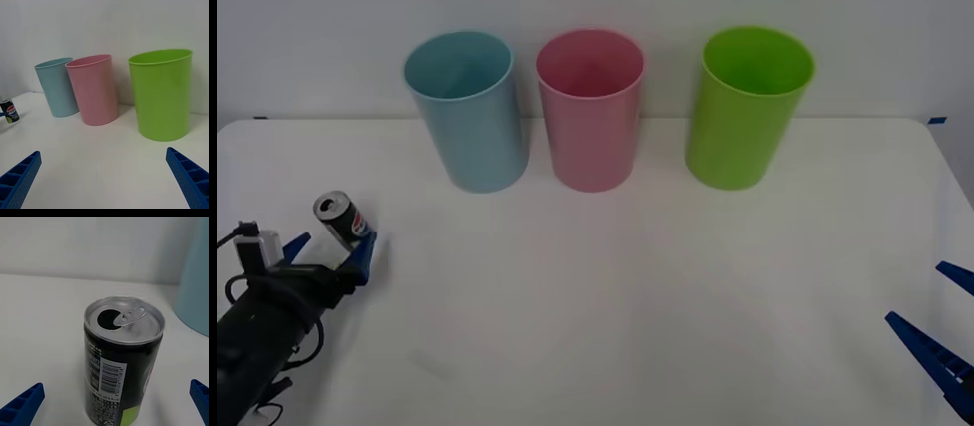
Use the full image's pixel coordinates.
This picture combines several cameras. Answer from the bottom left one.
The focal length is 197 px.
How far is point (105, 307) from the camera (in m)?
0.14
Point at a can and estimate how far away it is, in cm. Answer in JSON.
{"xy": [122, 363], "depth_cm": 11.6}
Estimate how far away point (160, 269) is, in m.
0.40
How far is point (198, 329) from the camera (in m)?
0.29
